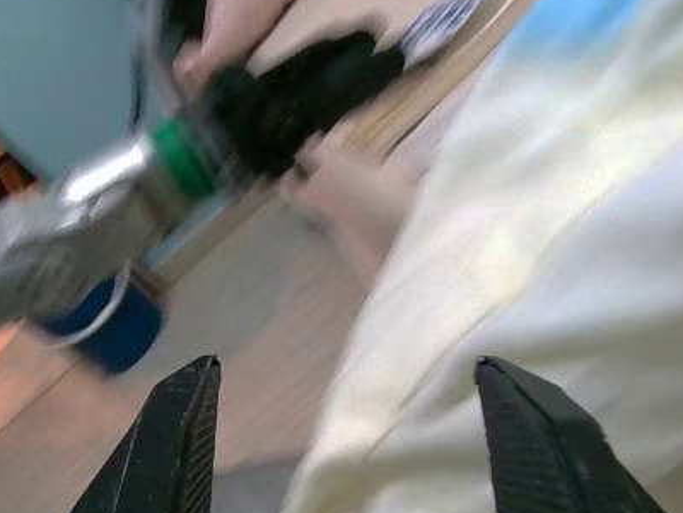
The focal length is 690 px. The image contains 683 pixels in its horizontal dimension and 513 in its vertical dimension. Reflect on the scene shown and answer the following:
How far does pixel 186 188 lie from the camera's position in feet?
1.18

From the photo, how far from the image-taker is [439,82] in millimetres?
649

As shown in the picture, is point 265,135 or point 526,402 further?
point 265,135

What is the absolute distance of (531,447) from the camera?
89mm

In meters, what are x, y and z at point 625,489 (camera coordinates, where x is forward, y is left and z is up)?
(0.078, -0.032, -0.026)

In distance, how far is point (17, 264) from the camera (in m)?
0.34

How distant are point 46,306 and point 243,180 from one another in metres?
0.12

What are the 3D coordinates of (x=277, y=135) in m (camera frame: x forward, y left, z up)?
(0.358, 0.033, 0.061)

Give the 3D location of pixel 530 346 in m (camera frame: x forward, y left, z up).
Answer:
(0.129, -0.035, -0.017)

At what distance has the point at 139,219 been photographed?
14.11 inches

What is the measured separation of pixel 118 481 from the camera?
0.08 metres

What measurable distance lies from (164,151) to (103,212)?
1.74 inches

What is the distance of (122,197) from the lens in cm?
34.9

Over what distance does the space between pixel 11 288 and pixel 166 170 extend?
0.323 ft

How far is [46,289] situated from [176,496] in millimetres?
304

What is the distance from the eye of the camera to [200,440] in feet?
0.29

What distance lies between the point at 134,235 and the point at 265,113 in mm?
94

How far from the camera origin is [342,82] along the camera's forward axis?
364 millimetres

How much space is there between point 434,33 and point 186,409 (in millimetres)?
686

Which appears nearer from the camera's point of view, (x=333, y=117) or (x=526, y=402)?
(x=526, y=402)
